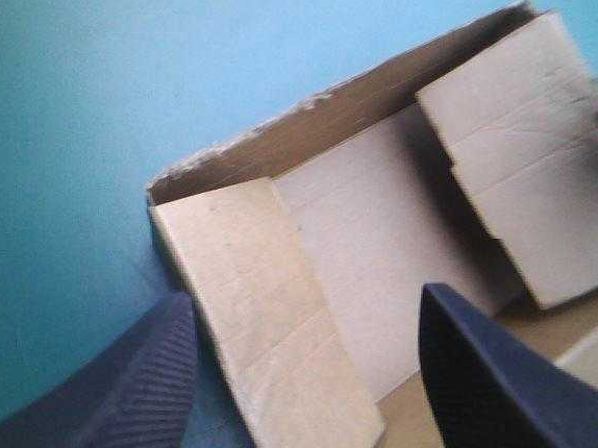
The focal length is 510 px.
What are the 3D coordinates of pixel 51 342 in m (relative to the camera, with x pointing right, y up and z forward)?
(-0.156, -0.074, 0.335)

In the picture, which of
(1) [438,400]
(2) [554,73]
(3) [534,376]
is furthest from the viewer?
(2) [554,73]

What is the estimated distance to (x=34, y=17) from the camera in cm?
36.1

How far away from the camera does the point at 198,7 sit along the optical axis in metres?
0.390

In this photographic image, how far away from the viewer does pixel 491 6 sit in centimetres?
45.3

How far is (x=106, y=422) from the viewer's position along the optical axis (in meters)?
0.073

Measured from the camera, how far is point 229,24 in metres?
0.393

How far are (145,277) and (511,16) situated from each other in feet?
0.960

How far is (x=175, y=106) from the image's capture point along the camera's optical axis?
0.375 meters

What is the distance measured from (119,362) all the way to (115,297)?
276 millimetres

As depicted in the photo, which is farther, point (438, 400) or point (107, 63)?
point (107, 63)

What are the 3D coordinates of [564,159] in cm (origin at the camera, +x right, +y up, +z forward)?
(15.9, 3.9, 31.0)

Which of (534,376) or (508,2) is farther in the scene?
(508,2)

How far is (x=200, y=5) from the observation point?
39.0 cm

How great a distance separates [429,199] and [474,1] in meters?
0.191

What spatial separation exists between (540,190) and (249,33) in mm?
240

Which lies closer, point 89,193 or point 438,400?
point 438,400

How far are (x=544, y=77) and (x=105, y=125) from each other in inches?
11.39

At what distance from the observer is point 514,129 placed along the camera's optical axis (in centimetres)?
31.3

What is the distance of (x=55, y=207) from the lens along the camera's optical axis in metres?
0.347

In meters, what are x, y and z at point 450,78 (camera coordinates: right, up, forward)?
(0.096, 0.092, 0.322)

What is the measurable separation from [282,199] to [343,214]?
47 mm

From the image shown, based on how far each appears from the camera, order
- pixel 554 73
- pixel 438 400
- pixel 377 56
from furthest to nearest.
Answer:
1. pixel 377 56
2. pixel 554 73
3. pixel 438 400
